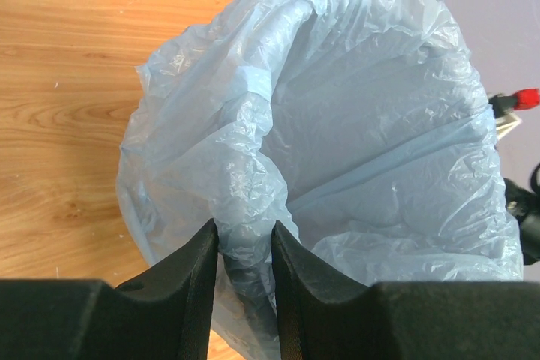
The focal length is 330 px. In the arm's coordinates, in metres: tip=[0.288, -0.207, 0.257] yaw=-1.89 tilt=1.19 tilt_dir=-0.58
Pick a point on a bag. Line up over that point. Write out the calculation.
Bag: at (247, 225)
Spot straight below the gripper: (124, 244)
Gap right in the image ~ -0.013 m (measured parallel to the ground, though from here the point appears right of the landing spot)
Gap up in the image ~ -0.004 m
Image right, in the arm's axes = (cos(yaw), sin(yaw)) = (cos(-1.89), sin(-1.89)) = (-0.314, -0.949)
Image up, in the arm's axes = (-sin(yaw), cos(yaw)) = (0.949, -0.314)
Move = gap right * image right + gap up * image up = -0.013 * (-0.314, -0.949) + (-0.004) * (0.949, -0.314) = (0.000, 0.014) m
Goal = tip + move = (0.288, -0.207) + (0.000, 0.014) = (0.288, -0.193) m
Length of the move = sqrt(0.000**2 + 0.014**2) = 0.014 m
Lined up already (within 0.02 m)? 0.014 < 0.02, so yes
